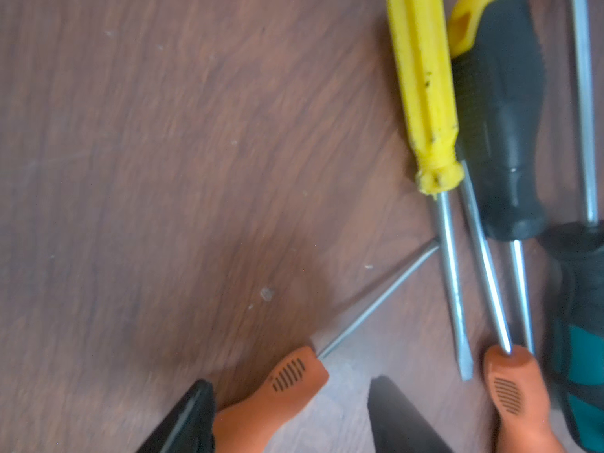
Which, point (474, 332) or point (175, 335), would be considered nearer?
point (175, 335)

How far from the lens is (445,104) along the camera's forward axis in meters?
0.095

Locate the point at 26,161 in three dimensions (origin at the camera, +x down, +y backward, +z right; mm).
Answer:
(-20, -86, -92)

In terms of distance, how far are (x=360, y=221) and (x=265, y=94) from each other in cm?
6.0

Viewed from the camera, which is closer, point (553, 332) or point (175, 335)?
point (175, 335)

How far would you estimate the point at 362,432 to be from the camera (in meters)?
0.127

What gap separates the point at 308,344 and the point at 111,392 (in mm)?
81

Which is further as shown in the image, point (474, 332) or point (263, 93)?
point (474, 332)

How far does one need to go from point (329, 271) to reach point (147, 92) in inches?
3.63

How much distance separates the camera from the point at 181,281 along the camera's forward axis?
0.330 feet

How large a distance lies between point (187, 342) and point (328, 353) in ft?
0.197

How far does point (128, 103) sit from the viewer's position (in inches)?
3.56

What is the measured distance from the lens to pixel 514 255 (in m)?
0.122

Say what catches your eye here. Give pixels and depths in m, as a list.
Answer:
- small orange driver (248, 421): 0.097 m
- desk (127, 197): 0.094 m

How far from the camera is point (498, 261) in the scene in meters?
0.130

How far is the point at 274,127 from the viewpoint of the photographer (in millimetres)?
101

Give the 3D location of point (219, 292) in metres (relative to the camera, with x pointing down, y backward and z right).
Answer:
(0.025, -0.104, -0.033)

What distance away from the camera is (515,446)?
128 millimetres
